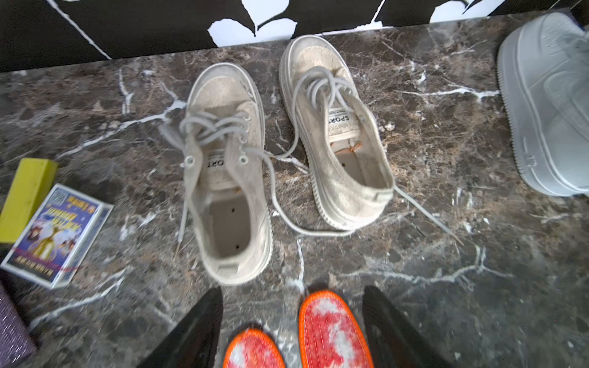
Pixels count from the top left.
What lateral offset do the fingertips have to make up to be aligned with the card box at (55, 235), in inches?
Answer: The left-right offset of the card box at (55, 235) with respect to the end effector is 9.9 in left.
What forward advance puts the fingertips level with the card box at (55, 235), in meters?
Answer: The approach depth from the fingertips to the card box at (55, 235) is about 0.109 m.
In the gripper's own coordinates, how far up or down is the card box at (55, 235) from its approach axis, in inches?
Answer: The up/down move of the end effector in its own frame that lines it up with the card box at (55, 235) is 2.5 in down.
